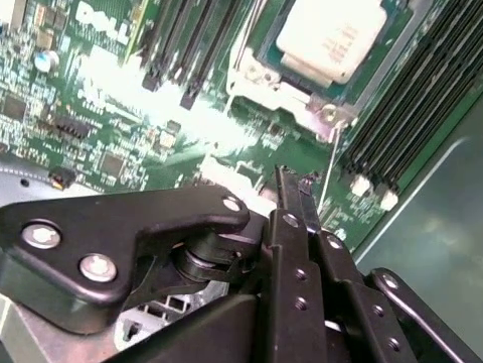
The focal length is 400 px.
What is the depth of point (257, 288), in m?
0.10
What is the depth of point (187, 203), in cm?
10.4
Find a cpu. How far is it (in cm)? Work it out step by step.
Position in the image: (331, 28)
Endpoints: (291, 6), (371, 47)
Apparent size = sqrt((371 - 291)^2 + (47 - 6)^2) = 90 px
Physical size: about 4.3 cm
Depth = focal length * physical size / apparent size = 400 * 4.3 / 90 = 19.1 cm
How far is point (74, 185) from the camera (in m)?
0.25
